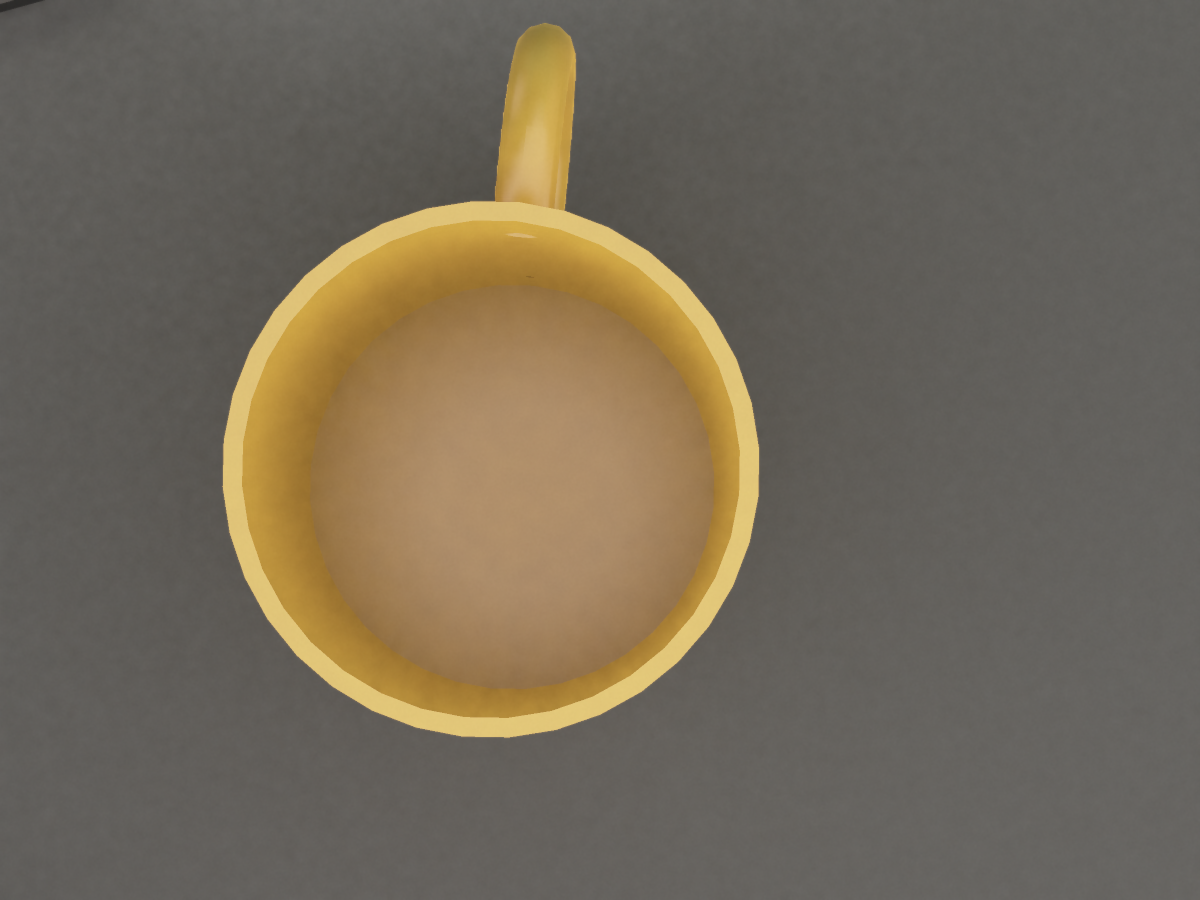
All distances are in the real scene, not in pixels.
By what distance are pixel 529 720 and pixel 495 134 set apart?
0.478ft

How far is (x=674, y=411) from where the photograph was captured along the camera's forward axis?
498 millimetres

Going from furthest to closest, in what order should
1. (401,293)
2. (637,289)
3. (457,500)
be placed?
(457,500), (401,293), (637,289)

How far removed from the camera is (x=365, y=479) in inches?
19.58

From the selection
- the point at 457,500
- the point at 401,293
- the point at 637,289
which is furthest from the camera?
the point at 457,500

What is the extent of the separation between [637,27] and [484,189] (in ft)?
0.142

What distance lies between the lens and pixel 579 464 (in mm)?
498

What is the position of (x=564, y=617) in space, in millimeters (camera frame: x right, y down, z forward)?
(-7, 32, 496)

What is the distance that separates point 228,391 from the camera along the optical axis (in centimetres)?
50.2

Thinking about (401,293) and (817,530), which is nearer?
(401,293)

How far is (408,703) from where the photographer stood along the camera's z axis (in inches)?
15.84

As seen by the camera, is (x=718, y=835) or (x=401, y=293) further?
(x=718, y=835)

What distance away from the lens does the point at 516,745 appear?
49.9cm

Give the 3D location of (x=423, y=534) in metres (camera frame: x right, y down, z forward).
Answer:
(-0.034, 0.016, 0.497)

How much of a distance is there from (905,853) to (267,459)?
0.497ft

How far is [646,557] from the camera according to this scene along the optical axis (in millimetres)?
497

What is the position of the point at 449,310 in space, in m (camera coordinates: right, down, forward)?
(-0.029, -0.027, 0.499)

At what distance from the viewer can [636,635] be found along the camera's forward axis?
496 mm

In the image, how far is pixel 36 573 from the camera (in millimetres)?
501

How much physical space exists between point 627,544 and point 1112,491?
94 mm

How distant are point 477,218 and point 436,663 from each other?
0.392ft

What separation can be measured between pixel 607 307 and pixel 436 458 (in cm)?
4.4
